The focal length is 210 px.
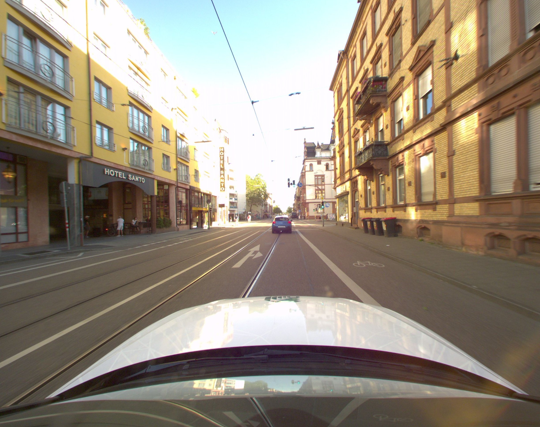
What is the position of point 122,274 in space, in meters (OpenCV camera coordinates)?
(-4.15, 1.70, 6.23)

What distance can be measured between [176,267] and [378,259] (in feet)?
21.5

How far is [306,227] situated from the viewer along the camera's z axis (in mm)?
24933

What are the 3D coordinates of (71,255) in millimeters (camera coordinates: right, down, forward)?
(-9530, 1989, 10708)

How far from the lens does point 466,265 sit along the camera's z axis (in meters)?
5.29

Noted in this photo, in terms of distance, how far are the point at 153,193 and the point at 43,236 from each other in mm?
7555

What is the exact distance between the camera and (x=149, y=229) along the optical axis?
70.0 feet

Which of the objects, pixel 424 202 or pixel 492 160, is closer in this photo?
pixel 492 160

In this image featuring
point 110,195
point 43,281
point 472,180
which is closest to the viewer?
point 43,281

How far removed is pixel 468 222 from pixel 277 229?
40.1 ft

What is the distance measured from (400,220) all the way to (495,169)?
17.9ft

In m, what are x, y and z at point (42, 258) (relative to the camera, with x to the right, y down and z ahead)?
(-10.20, 2.02, 10.06)

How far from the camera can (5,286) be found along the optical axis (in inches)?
214

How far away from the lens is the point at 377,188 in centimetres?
1430

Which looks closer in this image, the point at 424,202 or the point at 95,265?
the point at 95,265

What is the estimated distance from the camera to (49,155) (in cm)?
1242

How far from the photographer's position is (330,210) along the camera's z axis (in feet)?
193

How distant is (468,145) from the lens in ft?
22.2

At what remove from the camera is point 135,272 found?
6.31 m

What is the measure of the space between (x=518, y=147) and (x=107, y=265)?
1264 centimetres

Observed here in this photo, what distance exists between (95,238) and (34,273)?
1264cm

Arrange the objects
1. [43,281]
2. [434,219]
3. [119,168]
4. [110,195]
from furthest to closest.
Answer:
[110,195] > [119,168] > [434,219] > [43,281]

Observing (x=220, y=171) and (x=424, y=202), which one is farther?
(x=220, y=171)
